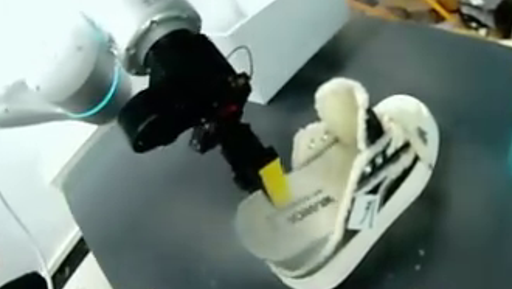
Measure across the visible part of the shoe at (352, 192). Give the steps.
Physical size ≈ 12.1 cm
Opposite edges: (294, 152), (393, 220)
Apparent size = √((393 − 294)² + (220 − 152)²) = 120 px
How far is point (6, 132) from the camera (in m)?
1.10
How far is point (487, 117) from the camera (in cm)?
36.4
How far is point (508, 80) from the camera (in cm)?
38.6
